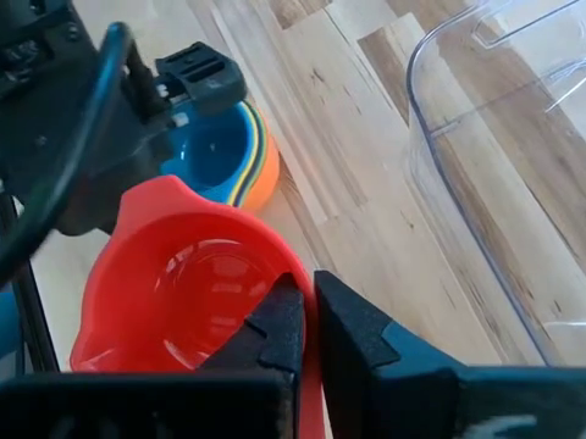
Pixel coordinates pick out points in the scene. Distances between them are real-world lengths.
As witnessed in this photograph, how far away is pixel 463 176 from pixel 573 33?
0.121 metres

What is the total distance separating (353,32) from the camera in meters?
0.302

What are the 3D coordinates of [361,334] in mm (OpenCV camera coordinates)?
(12, 20, 70)

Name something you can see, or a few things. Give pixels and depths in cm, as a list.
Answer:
- bowl (208, 281): 11.9 cm
- coral cup (172, 287): 11.8 cm

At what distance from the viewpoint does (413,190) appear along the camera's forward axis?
27.3 centimetres

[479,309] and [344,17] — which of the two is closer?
[479,309]

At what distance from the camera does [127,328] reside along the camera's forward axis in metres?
0.109

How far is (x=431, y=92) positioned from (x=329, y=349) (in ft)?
0.814

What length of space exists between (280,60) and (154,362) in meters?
0.258

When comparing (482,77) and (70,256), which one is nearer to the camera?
(482,77)

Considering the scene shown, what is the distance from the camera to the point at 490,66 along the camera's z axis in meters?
0.279

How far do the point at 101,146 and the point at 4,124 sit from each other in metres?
0.049

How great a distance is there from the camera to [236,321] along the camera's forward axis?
11.8cm

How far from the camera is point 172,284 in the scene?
11.8 centimetres

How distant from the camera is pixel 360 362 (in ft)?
0.212

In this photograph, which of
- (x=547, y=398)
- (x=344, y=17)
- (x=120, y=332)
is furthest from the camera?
(x=344, y=17)

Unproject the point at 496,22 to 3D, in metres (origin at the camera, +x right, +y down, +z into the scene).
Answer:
(0.142, -0.138, 0.283)

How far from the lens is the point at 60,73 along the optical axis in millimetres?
154
